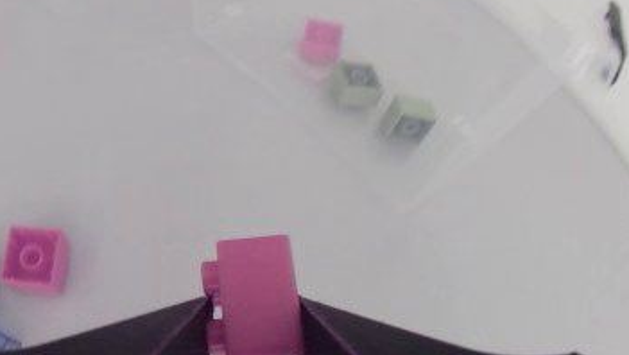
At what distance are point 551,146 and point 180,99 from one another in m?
0.373

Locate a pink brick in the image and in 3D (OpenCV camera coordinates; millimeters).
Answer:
(260,282), at (-14, 27, 102)

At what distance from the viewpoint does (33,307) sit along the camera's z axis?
172 millimetres

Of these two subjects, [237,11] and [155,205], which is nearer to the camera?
[155,205]

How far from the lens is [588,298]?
0.293m

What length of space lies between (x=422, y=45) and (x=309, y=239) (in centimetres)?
13.0

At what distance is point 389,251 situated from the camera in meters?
0.257

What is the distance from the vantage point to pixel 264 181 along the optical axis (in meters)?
0.259

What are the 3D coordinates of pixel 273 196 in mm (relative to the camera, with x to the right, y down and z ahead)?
(-26, 12, 255)

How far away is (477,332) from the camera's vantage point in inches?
9.59

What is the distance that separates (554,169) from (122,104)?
400 mm

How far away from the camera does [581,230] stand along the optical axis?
1.102 ft

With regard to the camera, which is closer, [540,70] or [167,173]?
[540,70]

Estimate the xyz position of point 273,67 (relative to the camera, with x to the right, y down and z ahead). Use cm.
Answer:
(-2.8, -7.9, 28.3)

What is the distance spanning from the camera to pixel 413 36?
18.4cm

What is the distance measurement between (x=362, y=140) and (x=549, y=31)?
0.492 feet

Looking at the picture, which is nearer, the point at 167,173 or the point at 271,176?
the point at 167,173

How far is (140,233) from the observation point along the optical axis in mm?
215
